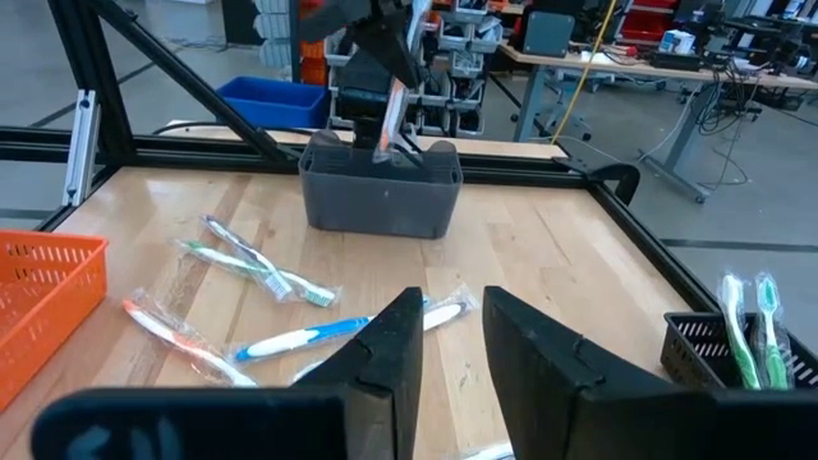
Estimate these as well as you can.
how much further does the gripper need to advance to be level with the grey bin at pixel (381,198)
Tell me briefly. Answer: 37.4 cm in the pointing direction.
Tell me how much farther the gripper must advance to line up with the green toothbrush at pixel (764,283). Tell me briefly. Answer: Still 25.0 cm.
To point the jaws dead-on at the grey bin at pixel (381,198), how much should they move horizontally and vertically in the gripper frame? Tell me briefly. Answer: You'd move 4.6 cm left and 7.9 cm down.
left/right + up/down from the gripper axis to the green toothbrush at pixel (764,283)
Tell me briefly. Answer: Shift 32.5 cm right and 12.6 cm down.
